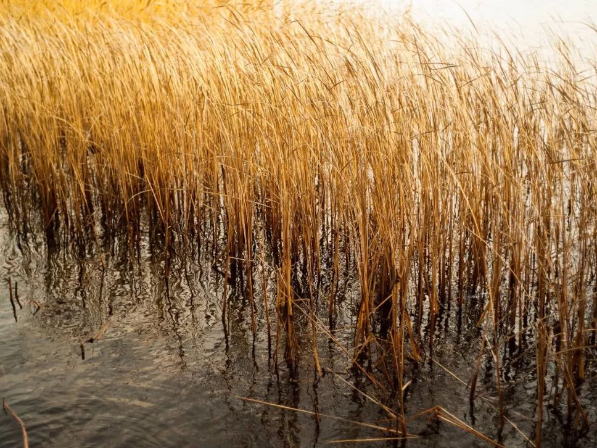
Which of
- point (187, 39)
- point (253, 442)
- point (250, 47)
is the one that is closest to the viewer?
point (253, 442)

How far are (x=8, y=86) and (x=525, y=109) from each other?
3.30 m

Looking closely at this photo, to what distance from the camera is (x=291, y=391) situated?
2314mm

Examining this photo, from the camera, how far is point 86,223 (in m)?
3.91

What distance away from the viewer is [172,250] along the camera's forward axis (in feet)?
12.2

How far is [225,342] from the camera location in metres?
2.69

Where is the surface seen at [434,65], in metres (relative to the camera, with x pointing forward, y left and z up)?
(3.14, -0.69, 0.80)

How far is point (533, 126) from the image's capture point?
2.75 m

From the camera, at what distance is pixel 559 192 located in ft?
8.20

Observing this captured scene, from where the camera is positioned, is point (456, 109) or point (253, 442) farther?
point (456, 109)

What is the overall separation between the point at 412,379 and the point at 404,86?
1.34 m

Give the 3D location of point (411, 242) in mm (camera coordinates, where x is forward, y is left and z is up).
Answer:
(2373, -431, -72)

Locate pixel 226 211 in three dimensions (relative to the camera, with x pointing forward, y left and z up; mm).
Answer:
(3466, 409, 68)

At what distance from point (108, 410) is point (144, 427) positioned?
0.59 feet

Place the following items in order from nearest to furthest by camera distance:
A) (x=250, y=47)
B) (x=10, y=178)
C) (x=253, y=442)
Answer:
(x=253, y=442)
(x=250, y=47)
(x=10, y=178)

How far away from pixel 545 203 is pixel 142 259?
225 cm

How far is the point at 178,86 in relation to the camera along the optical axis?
352 centimetres

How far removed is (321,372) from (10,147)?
2.78 meters

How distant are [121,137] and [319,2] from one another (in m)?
4.45

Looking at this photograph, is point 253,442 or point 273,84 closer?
point 253,442

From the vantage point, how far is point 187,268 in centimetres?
348

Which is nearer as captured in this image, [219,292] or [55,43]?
[219,292]

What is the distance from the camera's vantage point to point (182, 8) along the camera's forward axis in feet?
27.4
